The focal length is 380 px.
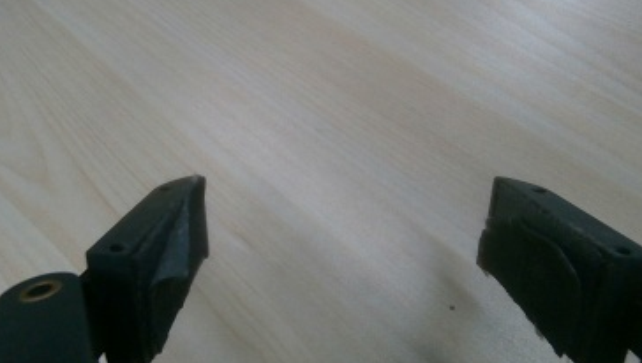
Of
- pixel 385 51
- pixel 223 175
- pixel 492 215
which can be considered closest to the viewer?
pixel 492 215

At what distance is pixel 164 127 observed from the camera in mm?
145

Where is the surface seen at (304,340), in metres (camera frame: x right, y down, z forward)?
(-0.005, 0.047, 0.113)

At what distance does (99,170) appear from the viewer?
0.452 ft

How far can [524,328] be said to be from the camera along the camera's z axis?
0.375ft

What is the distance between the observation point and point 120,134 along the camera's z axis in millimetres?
144

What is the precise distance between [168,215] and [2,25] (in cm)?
17.0

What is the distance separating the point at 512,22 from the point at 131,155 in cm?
16.7

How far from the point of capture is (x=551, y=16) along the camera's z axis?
6.59 inches

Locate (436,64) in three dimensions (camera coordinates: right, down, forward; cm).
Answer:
(4.7, -4.8, 15.7)

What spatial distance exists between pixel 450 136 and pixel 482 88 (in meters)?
0.027

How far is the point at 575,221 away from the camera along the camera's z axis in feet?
0.240

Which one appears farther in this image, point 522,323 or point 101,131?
point 101,131

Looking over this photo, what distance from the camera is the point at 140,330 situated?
6.6cm

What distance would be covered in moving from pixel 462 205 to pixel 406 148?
2.8 centimetres

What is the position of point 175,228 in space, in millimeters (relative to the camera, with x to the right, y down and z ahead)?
(-30, 9, 77)

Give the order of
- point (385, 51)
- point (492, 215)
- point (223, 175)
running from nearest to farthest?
point (492, 215) < point (223, 175) < point (385, 51)

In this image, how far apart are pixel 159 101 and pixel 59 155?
1.65 inches

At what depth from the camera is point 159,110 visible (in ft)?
0.488

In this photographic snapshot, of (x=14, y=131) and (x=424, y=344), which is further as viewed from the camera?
(x=14, y=131)

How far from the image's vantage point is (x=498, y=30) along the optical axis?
0.538 feet

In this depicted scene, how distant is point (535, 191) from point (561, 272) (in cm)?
1.9

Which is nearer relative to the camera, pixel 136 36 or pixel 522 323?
pixel 522 323
